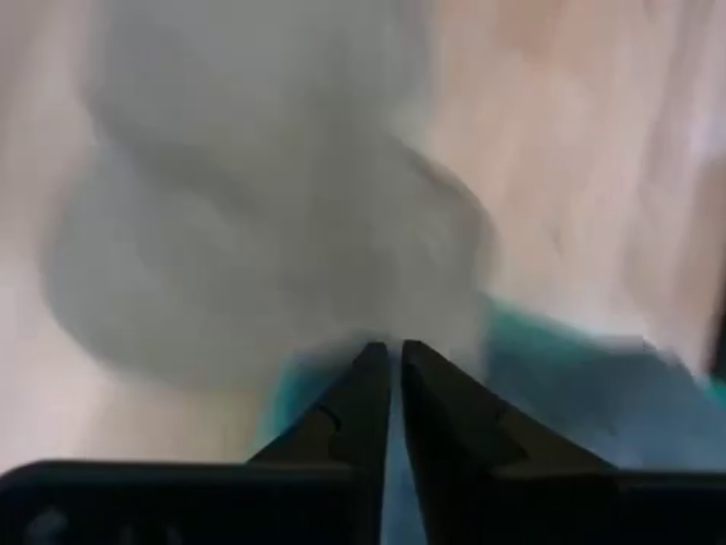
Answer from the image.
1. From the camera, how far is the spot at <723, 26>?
Estimated at 416 millimeters.
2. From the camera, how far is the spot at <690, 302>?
Estimated at 375 millimeters.
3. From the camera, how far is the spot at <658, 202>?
Estimated at 373 millimeters.
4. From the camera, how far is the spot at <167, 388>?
Estimated at 254 millimeters.
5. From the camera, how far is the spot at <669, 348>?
Estimated at 365 millimeters.
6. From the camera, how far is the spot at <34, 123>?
Estimated at 244 millimeters.
